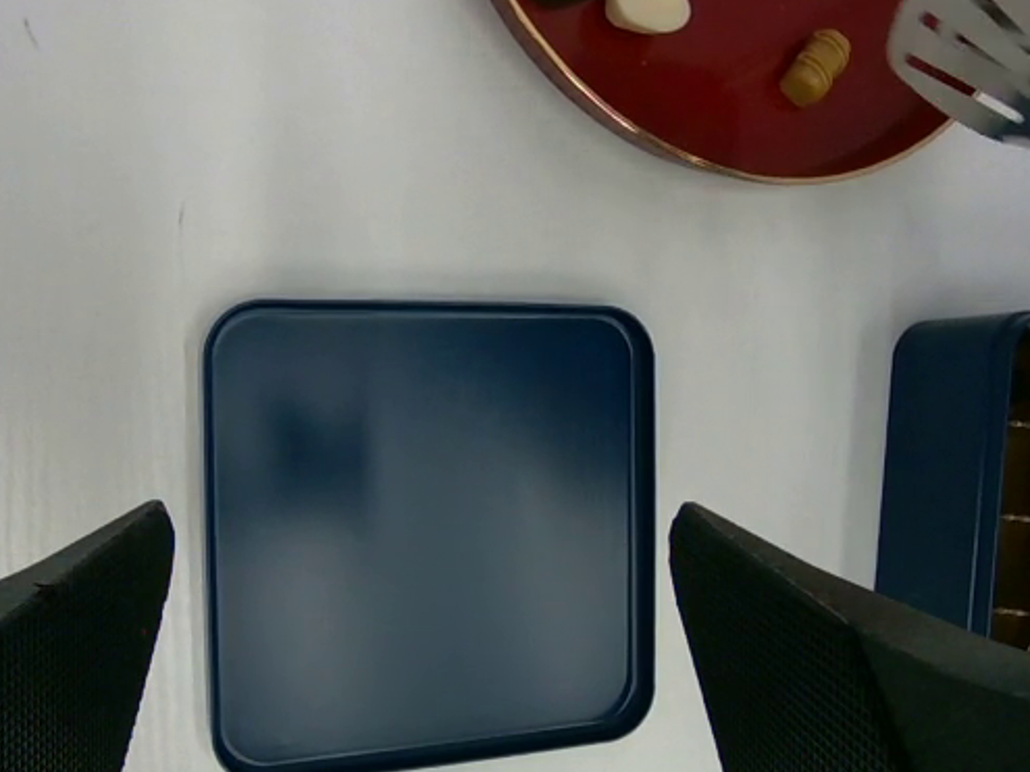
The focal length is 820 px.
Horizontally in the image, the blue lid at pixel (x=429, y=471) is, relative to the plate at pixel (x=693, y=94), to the left.
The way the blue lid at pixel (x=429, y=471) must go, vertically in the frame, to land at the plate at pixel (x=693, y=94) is up.
